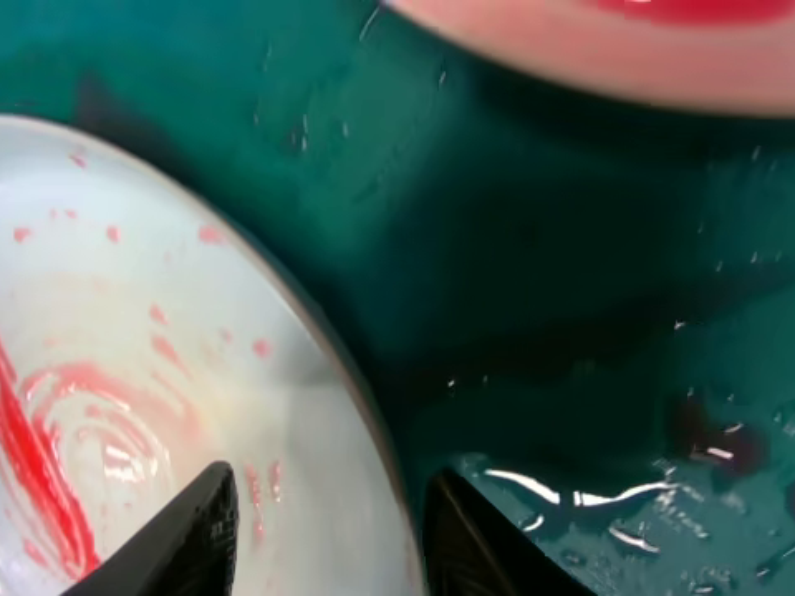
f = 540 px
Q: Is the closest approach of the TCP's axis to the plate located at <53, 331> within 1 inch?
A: no
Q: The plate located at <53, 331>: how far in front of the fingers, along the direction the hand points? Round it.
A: 5 centimeters from the fingertips.
